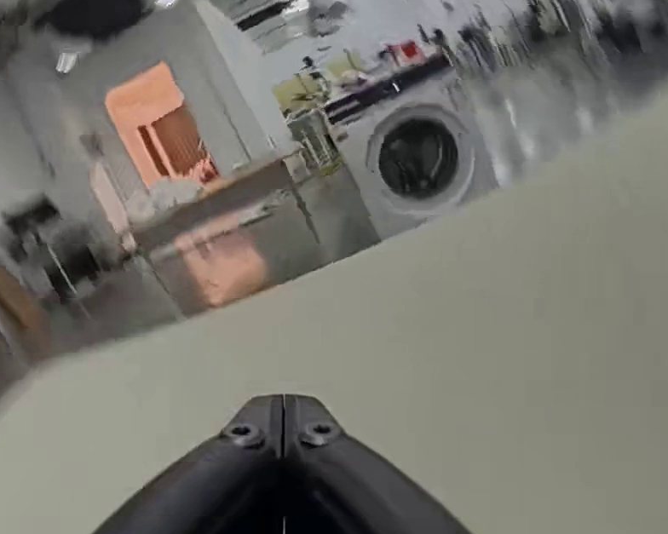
- Which would the camera see as farther away: point <158, 24> or point <475, 285>?
- Point <158, 24>
- Does the gap between the lens and point <86, 181> exceed 30 feet? Write 1 for yes and 0 for no.
- 0
- How far back is point <16, 331> relative to point <448, 199>, as seen by the camera (feet)?
- About 8.3 feet
- What's the z-distance of point <146, 301> from the camera (feet)?
- About 11.8 feet
- Would you say point <185, 47> sits under 37 feet away from the camera? Write 1 for yes and 0 for no.
- 1
